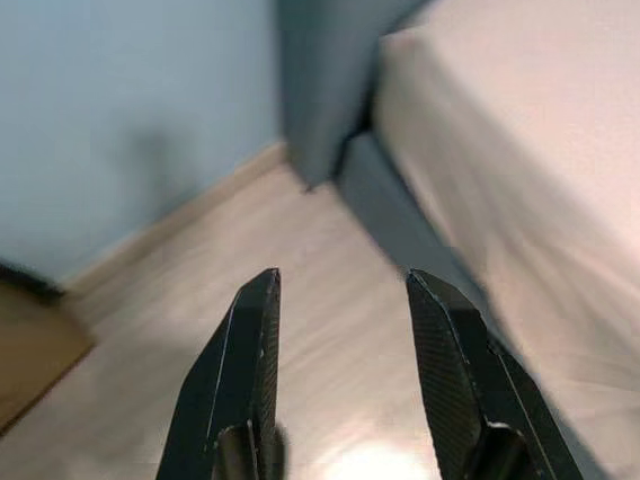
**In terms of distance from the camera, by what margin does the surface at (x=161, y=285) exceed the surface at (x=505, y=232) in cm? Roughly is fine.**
34 centimeters

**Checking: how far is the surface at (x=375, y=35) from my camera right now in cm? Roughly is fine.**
46 centimeters

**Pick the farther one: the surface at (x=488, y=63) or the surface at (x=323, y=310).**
the surface at (x=323, y=310)

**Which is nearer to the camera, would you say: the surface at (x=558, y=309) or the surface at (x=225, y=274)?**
the surface at (x=558, y=309)

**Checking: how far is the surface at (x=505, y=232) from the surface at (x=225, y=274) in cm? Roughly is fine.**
49 centimeters

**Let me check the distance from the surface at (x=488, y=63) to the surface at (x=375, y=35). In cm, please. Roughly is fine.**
11 centimeters

